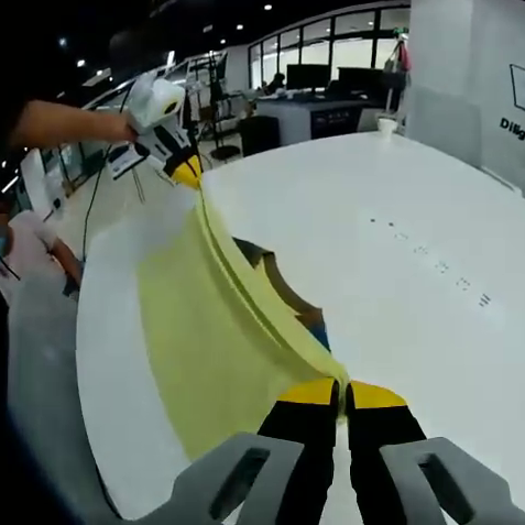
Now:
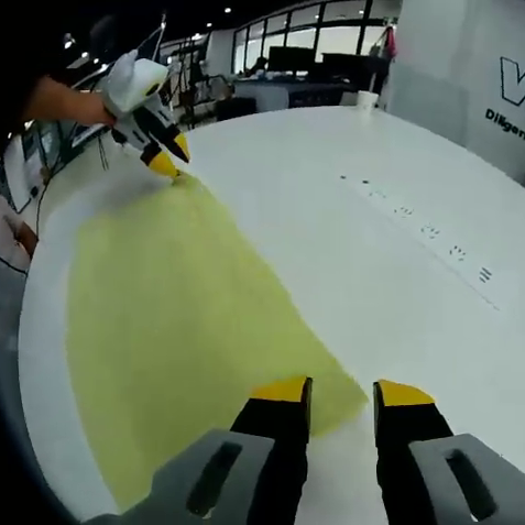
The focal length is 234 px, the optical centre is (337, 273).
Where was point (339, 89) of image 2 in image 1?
[358, 106]
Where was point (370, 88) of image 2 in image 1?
[387, 104]
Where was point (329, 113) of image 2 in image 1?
[350, 143]
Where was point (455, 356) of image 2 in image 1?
[454, 358]
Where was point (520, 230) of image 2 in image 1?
[523, 251]
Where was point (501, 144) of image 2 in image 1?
[517, 153]
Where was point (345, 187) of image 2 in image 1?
[374, 226]
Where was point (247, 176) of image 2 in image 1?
[292, 216]
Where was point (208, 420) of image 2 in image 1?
hidden
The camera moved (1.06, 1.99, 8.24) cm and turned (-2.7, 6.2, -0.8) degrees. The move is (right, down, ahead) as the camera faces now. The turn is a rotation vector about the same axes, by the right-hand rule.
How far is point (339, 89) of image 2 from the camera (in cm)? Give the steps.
Match in image 1: (358, 106)
Lens distortion: too large to triangulate
Estimated depth ≈ 171.9 cm
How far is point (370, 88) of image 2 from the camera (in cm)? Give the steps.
Match in image 1: (387, 104)
Lens distortion: too large to triangulate
Estimated depth ≈ 183.6 cm
